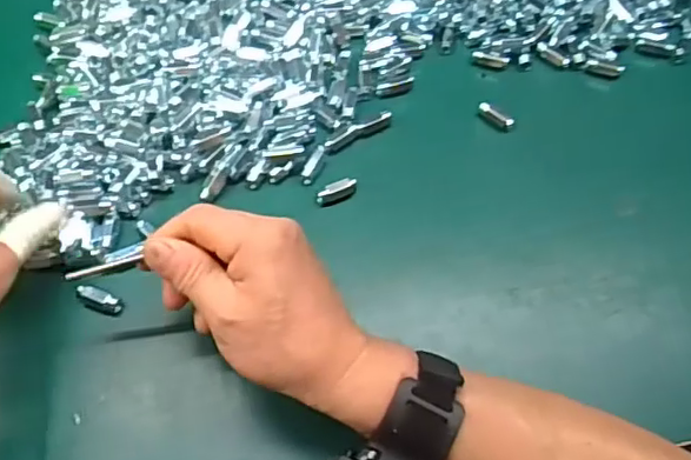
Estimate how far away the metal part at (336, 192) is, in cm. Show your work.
Endpoints: (315, 200), (357, 185)
Physical size ≈ 3.0 cm
Apparent size = √((357 - 315)² + (200 - 185)²) = 45 px
Focal length ≈ 680 px
Distance from the camera = focal length · physical size / apparent size = 680 · 3.0 / 45 = 45.3 cm
